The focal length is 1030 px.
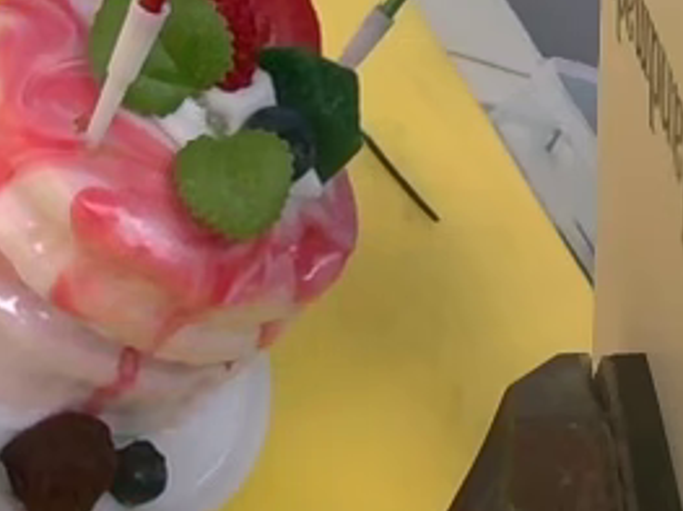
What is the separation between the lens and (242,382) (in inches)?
9.81

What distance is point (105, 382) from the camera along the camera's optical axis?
0.196 metres

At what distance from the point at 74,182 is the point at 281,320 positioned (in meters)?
0.048

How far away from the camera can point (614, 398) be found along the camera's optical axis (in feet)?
0.238

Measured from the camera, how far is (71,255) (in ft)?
0.588

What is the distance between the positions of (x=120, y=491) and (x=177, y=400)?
20 millimetres

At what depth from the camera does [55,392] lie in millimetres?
195

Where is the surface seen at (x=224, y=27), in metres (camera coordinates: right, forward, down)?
(-0.019, 0.184, -0.039)

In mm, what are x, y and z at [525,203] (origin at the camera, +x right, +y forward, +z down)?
(89, 495, -25)

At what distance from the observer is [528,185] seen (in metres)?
0.511

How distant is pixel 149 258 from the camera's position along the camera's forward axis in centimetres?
17.8

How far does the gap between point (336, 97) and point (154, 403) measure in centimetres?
6.9

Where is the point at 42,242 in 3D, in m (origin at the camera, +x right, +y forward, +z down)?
(-0.048, 0.179, -0.002)

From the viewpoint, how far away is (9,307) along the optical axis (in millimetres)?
187

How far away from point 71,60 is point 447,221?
0.251 meters

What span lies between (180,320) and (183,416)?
44 mm

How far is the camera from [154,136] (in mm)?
182
